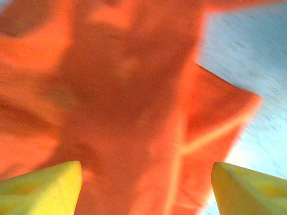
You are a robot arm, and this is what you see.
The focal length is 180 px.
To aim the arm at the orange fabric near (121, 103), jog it 2.4cm to the left and 0.0cm up.
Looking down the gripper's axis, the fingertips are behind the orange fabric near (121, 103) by 8.3cm.
